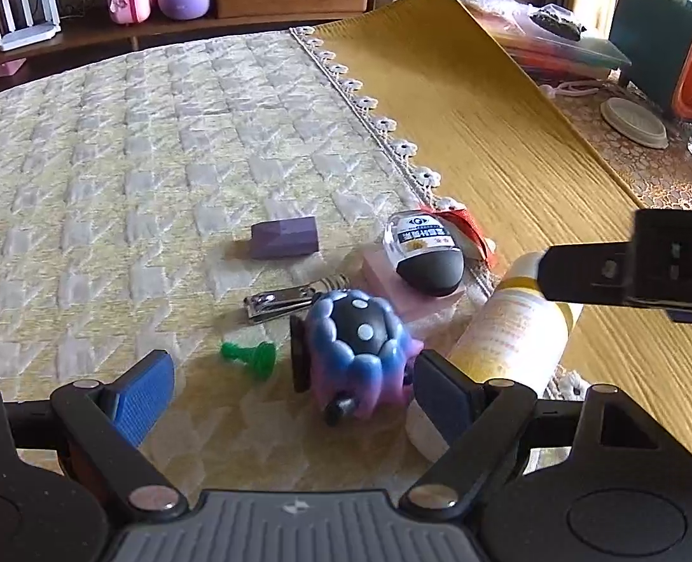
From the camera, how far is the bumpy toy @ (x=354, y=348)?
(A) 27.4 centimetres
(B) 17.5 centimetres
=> B
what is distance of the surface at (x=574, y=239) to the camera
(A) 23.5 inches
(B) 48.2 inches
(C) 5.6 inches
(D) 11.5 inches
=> D
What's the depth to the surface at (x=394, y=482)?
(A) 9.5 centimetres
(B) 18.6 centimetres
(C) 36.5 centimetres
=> B
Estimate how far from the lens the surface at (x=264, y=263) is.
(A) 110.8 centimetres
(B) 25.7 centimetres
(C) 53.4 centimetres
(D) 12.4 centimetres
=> B
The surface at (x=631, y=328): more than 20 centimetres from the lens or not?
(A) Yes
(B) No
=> A
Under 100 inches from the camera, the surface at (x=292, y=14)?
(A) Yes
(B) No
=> A
